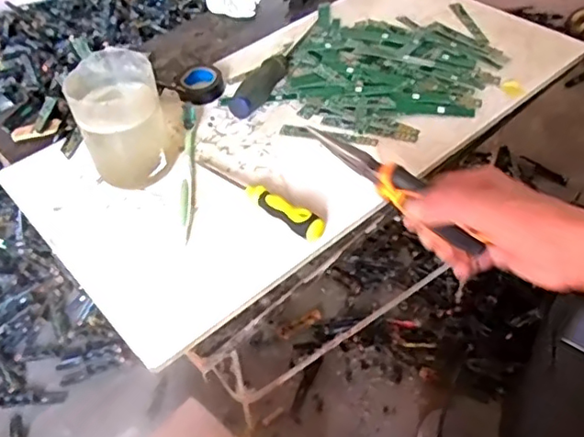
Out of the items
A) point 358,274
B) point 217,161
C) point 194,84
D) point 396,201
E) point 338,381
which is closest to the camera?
point 396,201

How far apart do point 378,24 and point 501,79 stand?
0.168 meters

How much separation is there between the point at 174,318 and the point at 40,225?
16.3cm

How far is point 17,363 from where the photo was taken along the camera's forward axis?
0.911 m

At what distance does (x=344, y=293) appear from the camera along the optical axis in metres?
0.985

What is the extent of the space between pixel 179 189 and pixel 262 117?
13.0 centimetres

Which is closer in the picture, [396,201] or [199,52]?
[396,201]

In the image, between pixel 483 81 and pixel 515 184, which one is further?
pixel 483 81

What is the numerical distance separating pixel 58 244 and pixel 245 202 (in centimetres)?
16.5

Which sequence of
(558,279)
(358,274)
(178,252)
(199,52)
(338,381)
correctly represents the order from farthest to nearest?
(358,274) > (338,381) > (199,52) > (178,252) > (558,279)

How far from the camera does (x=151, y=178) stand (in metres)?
0.550

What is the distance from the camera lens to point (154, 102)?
20.32 inches

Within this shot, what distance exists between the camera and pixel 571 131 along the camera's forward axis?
1.140 m

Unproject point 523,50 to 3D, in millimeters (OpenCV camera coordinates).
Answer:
(258, -187, 654)

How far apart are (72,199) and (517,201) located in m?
0.384

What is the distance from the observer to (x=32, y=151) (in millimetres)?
610

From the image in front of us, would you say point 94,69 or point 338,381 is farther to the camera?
point 338,381

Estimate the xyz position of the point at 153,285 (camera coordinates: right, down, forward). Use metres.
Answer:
(-0.113, 0.054, 0.479)

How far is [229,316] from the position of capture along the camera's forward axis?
0.461 m

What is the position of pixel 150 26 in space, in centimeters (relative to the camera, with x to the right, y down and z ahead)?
(-34.4, -46.6, 142.4)

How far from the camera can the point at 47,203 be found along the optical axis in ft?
1.771

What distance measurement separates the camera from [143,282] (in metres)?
0.481

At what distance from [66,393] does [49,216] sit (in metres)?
0.453
